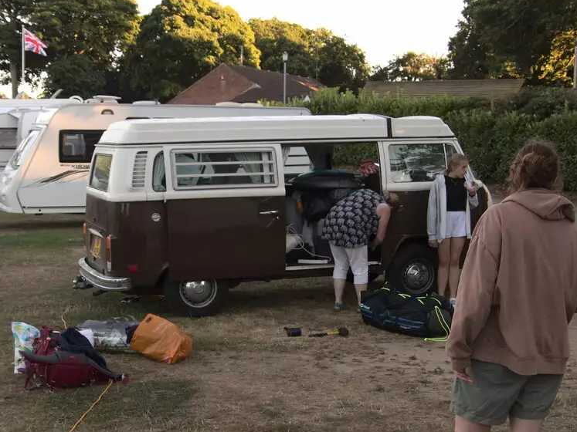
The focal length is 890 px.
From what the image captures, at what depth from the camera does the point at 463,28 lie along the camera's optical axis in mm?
55442

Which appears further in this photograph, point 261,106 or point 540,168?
point 261,106

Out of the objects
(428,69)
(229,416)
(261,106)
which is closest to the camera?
(229,416)

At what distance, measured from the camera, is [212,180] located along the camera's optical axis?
9.13 metres

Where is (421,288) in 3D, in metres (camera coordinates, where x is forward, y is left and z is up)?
(9.98, -1.45, -0.80)

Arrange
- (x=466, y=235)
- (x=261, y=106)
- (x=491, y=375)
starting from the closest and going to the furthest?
(x=491, y=375), (x=466, y=235), (x=261, y=106)

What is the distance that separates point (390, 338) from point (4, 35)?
2252 inches

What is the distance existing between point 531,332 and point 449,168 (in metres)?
5.84

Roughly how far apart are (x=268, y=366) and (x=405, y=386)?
1.19 m

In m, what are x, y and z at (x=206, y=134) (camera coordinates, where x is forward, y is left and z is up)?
(9.16, 0.85, 0.84)

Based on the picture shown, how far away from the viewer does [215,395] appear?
652 cm

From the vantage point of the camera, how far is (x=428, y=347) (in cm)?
812

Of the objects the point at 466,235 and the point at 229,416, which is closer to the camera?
the point at 229,416

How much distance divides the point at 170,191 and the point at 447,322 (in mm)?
2980

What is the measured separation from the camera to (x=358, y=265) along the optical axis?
9.37 m

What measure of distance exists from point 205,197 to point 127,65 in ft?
190

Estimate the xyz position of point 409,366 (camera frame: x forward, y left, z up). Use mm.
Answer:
(7428, -991, -1250)

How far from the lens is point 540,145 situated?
3.93 m

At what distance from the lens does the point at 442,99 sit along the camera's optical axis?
27.7 m

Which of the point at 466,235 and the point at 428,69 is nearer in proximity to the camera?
the point at 466,235

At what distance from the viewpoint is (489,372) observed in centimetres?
381

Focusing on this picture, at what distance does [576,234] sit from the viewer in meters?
3.90

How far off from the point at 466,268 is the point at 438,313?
471cm
